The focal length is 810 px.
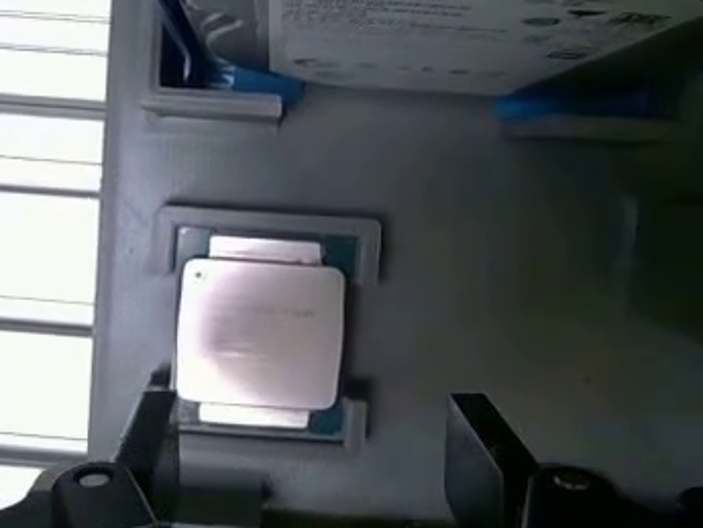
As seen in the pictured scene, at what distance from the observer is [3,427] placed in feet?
0.728

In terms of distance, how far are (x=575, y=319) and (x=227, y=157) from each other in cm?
10.2

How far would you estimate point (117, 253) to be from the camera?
208 mm

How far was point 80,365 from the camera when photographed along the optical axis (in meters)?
0.221

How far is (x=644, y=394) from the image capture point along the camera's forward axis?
0.749 feet

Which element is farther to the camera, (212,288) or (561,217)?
(561,217)

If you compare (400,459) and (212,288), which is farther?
(400,459)

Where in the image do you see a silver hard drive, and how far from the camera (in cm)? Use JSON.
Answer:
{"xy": [475, 11], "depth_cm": 11.3}

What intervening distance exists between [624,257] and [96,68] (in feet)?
0.493

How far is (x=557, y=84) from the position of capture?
7.11 inches

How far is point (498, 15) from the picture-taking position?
0.379 ft

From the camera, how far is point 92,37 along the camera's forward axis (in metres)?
0.209

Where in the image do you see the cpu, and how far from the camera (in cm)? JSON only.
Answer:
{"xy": [261, 337], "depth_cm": 20.2}

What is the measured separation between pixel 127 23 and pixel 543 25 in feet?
0.397

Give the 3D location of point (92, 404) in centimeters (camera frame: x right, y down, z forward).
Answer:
(-7.0, 3.8, 21.4)

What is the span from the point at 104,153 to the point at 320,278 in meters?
0.066

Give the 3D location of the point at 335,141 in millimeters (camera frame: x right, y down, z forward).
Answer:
(-5, -32, 211)

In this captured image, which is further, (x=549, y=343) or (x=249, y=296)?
(x=549, y=343)

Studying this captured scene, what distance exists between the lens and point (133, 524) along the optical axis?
0.093 m
